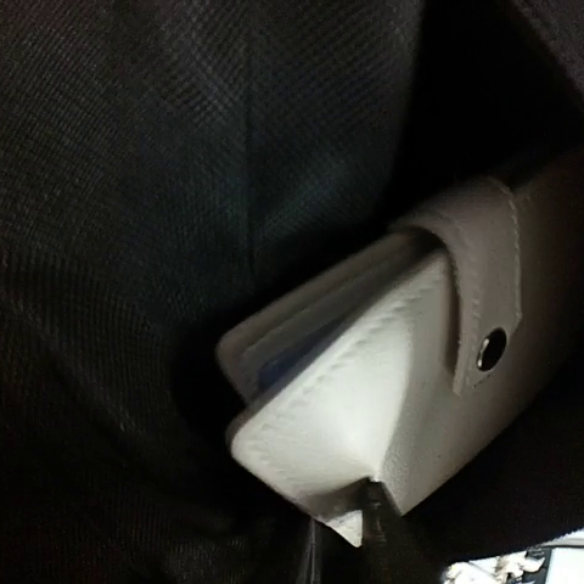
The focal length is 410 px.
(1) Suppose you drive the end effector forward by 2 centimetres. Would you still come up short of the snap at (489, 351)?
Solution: no
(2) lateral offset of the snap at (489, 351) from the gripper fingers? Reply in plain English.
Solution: In the left-right direction, the snap at (489, 351) is displaced from the claw by 3.1 centimetres right.
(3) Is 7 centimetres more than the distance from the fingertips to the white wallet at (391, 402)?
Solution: yes
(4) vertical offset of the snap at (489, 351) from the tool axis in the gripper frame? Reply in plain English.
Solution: The gripper's vertical error to the snap at (489, 351), expressed in its own frame, is 3.8 centimetres up.
